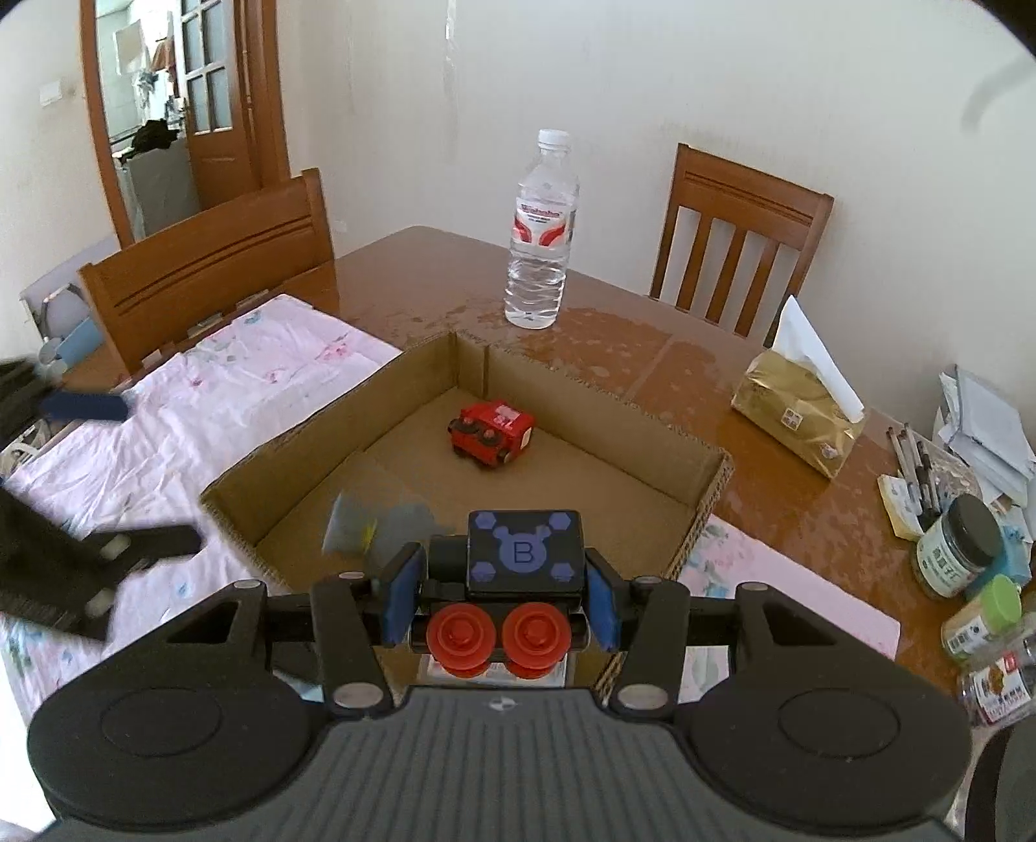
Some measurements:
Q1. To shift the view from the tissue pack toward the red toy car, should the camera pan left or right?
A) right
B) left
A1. B

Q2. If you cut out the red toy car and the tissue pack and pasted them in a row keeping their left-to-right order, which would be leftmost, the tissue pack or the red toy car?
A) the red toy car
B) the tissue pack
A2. A

